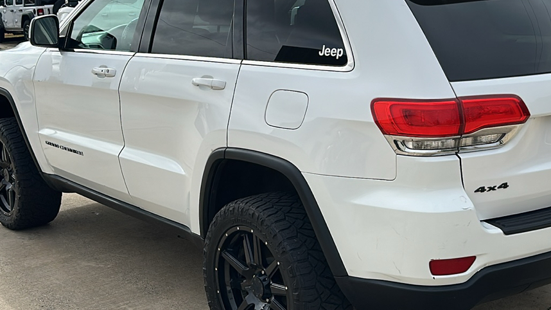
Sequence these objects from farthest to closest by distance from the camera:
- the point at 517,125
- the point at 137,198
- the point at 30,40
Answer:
the point at 30,40 > the point at 137,198 > the point at 517,125

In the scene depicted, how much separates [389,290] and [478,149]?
619 mm

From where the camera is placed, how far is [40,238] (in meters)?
5.43

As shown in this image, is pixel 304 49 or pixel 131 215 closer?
pixel 304 49

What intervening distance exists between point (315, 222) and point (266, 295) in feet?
1.69

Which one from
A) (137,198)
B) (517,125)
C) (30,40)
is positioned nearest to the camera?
(517,125)

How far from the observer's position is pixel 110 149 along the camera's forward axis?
14.1 feet

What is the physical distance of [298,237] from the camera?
10.2 ft

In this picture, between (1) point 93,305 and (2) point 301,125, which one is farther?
(1) point 93,305

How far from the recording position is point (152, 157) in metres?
3.96

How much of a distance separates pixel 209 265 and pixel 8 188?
259 centimetres

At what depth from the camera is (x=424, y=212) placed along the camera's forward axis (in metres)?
2.71

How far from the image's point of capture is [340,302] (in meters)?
3.14

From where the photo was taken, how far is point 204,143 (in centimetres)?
352

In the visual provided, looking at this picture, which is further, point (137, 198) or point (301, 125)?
point (137, 198)

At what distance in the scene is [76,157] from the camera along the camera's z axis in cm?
464

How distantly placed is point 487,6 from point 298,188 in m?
1.04

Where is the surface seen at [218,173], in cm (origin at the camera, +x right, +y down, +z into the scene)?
(-25, 8, 350)

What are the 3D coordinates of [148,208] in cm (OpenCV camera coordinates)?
(-65, 28, 415)

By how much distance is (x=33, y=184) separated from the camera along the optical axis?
5354mm

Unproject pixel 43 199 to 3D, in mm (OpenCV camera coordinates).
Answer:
(-1542, 294, 5433)

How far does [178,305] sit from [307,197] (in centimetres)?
147

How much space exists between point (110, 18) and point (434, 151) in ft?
7.90
